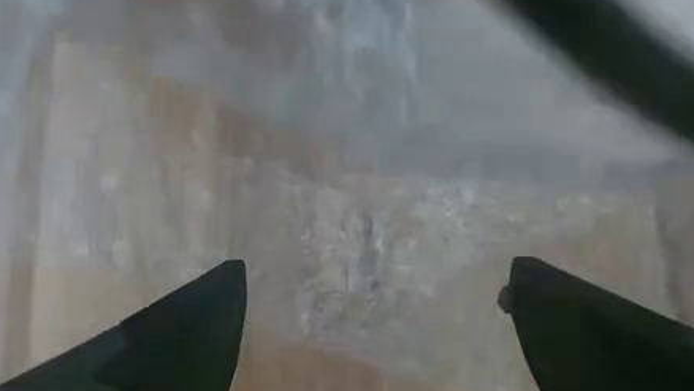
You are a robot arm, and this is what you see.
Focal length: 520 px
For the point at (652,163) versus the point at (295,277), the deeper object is the point at (652,163).
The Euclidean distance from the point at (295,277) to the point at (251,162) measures 4.1 cm.
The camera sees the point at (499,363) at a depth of 17.9 cm.
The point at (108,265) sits 15.4 cm from the camera.
